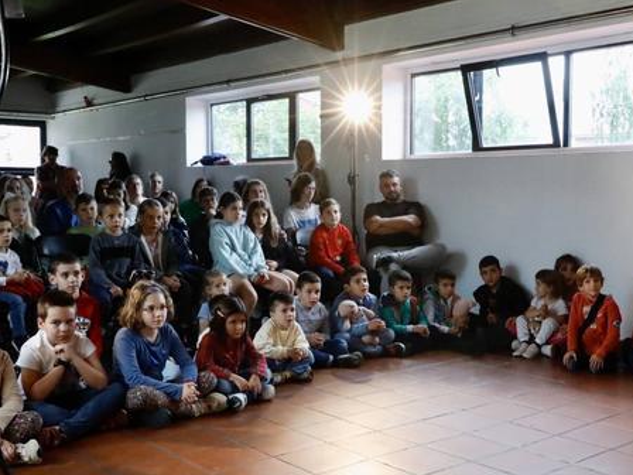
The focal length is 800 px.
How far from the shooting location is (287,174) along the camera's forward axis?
818 centimetres

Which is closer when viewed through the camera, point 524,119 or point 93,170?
point 524,119

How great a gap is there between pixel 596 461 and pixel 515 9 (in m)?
3.62

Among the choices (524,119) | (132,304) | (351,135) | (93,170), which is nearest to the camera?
(132,304)

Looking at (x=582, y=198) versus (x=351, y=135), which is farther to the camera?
(x=351, y=135)

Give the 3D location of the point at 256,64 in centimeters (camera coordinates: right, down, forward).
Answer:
(-59, -174, 818)

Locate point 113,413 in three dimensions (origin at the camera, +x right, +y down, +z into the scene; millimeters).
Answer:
(-909, 796, 3719)

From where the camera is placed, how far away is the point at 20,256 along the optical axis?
17.6 feet

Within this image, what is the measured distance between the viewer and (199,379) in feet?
13.0

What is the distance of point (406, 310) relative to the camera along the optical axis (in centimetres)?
573

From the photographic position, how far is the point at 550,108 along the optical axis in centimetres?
577

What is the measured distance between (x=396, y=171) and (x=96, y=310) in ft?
10.0

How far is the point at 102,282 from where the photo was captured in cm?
501

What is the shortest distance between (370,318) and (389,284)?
51 cm

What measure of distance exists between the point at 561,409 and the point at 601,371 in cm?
96

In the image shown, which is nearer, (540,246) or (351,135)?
(540,246)

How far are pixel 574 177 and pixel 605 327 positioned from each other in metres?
1.11

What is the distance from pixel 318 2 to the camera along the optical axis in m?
6.87

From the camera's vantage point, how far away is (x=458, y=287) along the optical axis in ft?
20.6

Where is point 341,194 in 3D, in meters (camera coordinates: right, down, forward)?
(0.23, -0.39, 7.29)

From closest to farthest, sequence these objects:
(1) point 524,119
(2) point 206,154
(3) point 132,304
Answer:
(3) point 132,304
(1) point 524,119
(2) point 206,154

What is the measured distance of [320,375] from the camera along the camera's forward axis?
15.8 ft

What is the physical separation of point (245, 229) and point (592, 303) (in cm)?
247
